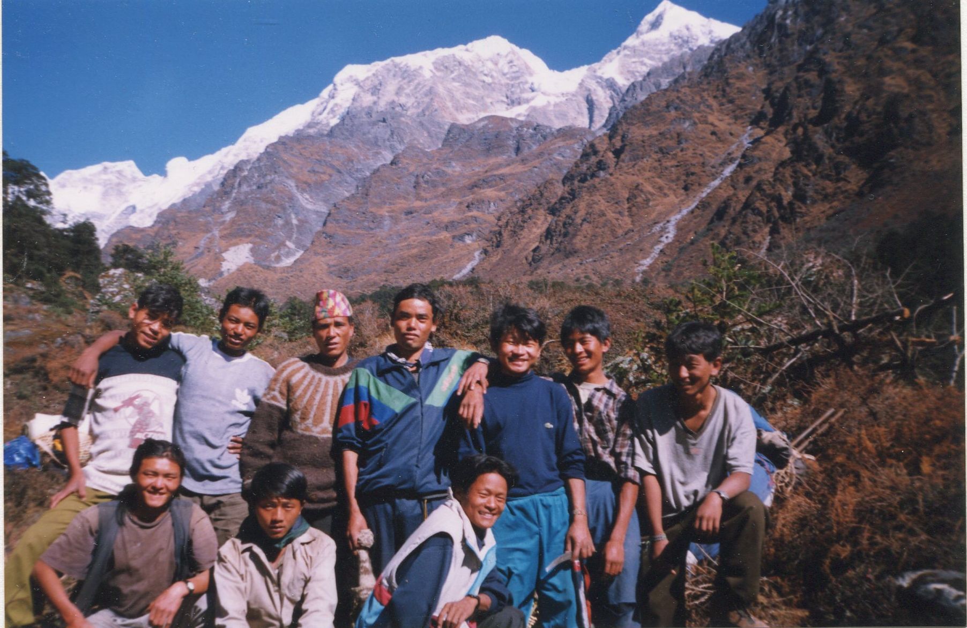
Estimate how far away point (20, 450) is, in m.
3.898
